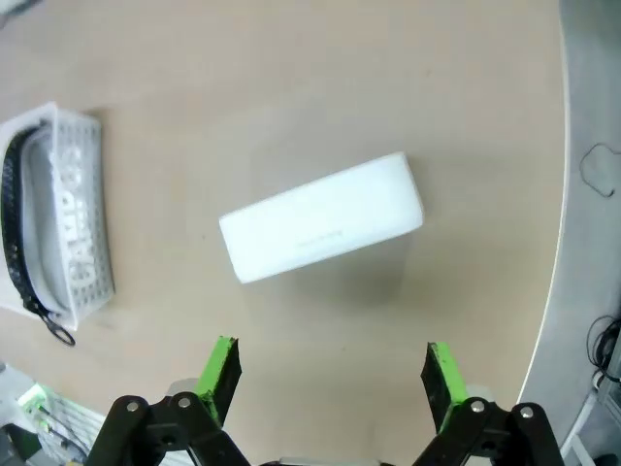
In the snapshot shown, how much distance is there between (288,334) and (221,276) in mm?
82

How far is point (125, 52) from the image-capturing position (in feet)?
0.924

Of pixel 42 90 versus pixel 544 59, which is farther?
pixel 42 90

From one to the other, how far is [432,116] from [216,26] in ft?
0.656

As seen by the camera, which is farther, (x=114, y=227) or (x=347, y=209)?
(x=114, y=227)

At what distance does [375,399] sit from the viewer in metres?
0.317

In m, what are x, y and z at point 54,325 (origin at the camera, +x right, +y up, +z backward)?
(-0.261, -0.087, -0.282)

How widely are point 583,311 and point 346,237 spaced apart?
1.284 metres

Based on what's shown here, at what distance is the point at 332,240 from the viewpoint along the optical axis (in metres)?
0.223

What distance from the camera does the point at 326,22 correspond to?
24.7cm

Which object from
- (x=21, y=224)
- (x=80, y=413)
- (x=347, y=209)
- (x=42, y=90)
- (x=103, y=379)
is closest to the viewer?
(x=347, y=209)

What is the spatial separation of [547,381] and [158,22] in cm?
155.0

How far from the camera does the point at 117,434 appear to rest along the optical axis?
0.075m

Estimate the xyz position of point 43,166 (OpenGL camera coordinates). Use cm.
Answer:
(-26.2, 7.2, -26.7)

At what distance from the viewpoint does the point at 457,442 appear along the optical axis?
78 millimetres

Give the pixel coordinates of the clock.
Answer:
(320, 229)

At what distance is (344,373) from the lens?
0.315 metres

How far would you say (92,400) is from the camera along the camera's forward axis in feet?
1.325
